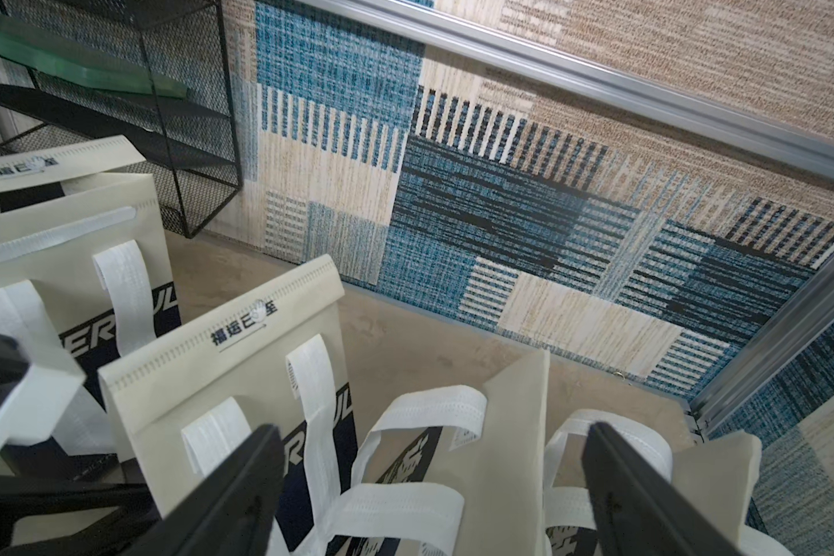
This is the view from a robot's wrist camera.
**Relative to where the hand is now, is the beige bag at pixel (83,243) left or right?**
To center on the beige bag at pixel (83,243), the arm must translate left.

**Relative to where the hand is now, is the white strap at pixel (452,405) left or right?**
To center on the white strap at pixel (452,405), the arm must translate right.

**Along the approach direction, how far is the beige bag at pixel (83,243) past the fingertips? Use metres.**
The beige bag at pixel (83,243) lies ahead of the gripper tips, along the gripper axis, by 0.152 metres.

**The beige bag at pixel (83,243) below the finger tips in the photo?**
No.

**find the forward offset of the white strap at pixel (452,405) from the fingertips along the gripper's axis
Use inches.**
Along where the gripper points, the separation between its tips and the white strap at pixel (452,405) is 3.9 inches.

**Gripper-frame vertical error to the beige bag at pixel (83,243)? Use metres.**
The up/down move of the end effector in its own frame that lines it up with the beige bag at pixel (83,243) is 0.028 metres down.

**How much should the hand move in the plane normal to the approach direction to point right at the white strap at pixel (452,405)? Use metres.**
The alignment correction needed for the white strap at pixel (452,405) in the gripper's frame is 0.010 metres right and 0.099 metres down.

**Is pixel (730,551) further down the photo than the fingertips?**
Yes.

